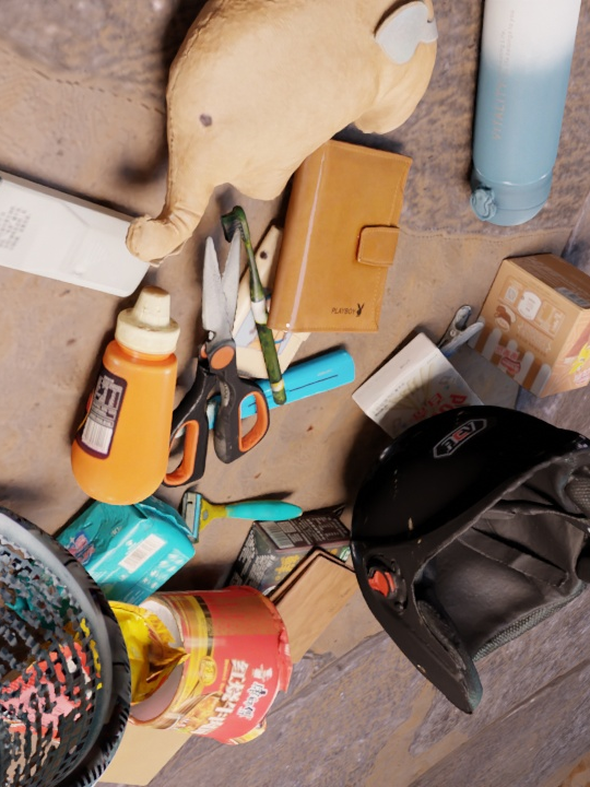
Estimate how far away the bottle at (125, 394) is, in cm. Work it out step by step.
Edge pixels: (150, 285), (114, 504)
True span parallel to the image plane ≈ 14.8 cm
Span in the image = sqrt((150 - 114)^2 + (504 - 285)^2) = 222 px
Focal length ≈ 1000 px
Distance from the camera = focal length * true span / span in the image = 1000 * 14.8 / 222 = 66.7 cm
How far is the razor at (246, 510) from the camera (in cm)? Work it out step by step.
Edge pixels: (190, 536), (301, 508)
True span parallel to the image plane ≈ 9.8 cm
Span in the image = sqrt((301 - 190)^2 + (536 - 508)^2) = 114 px
Distance from the camera = focal length * true span / span in the image = 1000 * 9.8 / 114 = 86.0 cm
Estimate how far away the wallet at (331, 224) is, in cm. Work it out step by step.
Edge pixels: (359, 146), (319, 333)
True span parallel to the image plane ≈ 13.3 cm
Span in the image = sqrt((359 - 319)^2 + (333 - 146)^2) = 191 px
Distance from the camera = focal length * true span / span in the image = 1000 * 13.3 / 191 = 69.6 cm
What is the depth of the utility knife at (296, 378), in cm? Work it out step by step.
Edge pixels: (207, 416), (354, 362)
True span parallel to the image plane ≈ 12.3 cm
Span in the image = sqrt((354 - 207)^2 + (416 - 362)^2) = 157 px
Distance from the camera = focal length * true span / span in the image = 1000 * 12.3 / 157 = 78.3 cm
